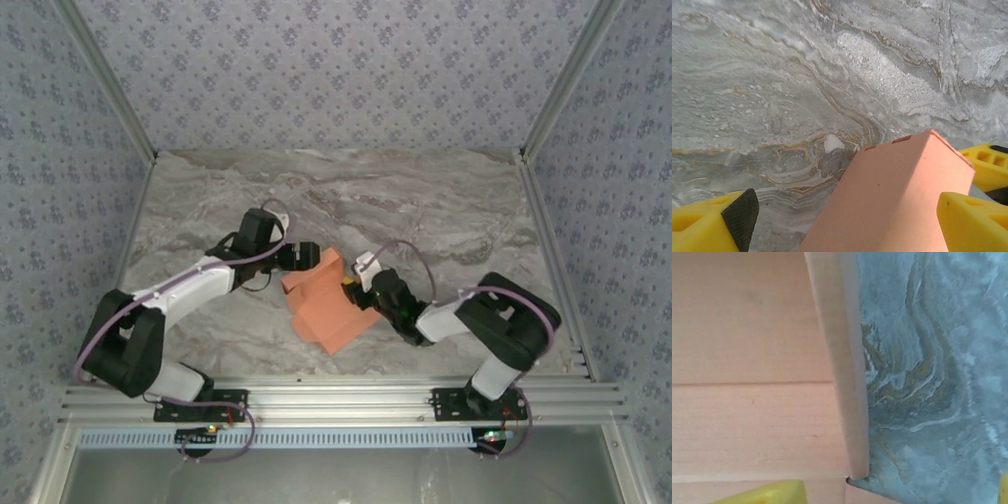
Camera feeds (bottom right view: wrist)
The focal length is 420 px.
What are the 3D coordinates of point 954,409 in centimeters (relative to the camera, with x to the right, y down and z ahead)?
(4.4, 1.2, 15.8)

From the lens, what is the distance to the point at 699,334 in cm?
13.7

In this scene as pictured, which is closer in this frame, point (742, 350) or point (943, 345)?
point (742, 350)

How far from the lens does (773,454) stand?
153 millimetres

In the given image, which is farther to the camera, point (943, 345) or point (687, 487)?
point (943, 345)

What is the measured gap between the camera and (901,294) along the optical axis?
192 mm

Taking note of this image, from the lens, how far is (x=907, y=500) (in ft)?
0.47

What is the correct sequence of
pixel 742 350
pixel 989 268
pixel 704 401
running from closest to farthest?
1. pixel 742 350
2. pixel 704 401
3. pixel 989 268

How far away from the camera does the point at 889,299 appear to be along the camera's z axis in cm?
19.1

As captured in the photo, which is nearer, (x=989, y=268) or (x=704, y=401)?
(x=704, y=401)

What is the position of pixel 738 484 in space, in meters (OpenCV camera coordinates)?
(-0.033, 0.035, 0.149)

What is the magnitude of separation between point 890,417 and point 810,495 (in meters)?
0.04

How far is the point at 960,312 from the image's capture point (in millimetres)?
183

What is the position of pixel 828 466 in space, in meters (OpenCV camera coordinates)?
(-0.004, 0.030, 0.149)

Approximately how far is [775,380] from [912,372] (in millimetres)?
53

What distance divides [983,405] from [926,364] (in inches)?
1.11

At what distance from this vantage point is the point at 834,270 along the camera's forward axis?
0.08 metres

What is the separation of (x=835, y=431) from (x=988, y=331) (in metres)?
0.08

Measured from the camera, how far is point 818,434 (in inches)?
6.10

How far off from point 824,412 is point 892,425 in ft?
0.08

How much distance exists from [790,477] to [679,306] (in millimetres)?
66

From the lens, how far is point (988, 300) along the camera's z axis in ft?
0.61

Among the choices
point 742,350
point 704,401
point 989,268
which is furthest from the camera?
point 989,268
